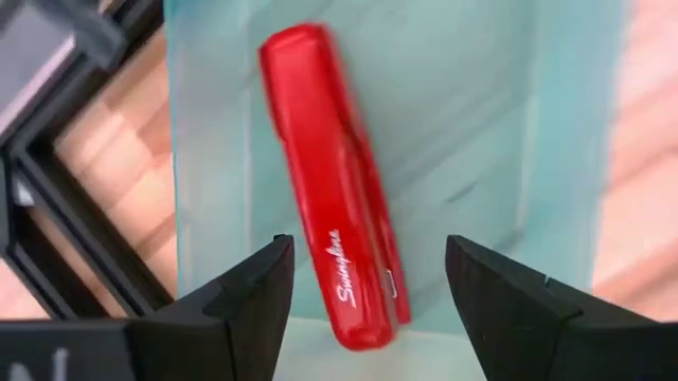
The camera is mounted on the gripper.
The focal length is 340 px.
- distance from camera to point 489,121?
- around 0.197 m
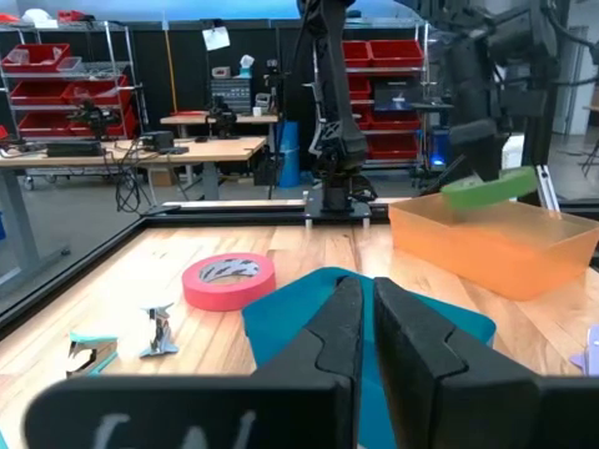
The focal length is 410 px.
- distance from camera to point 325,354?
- around 0.065 m
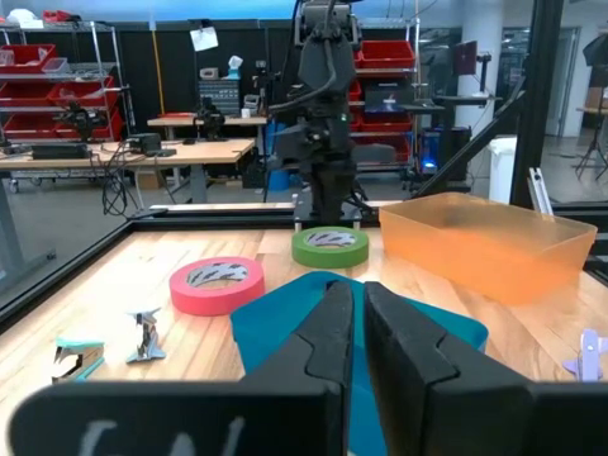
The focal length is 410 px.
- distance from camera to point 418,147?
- around 4.008 m
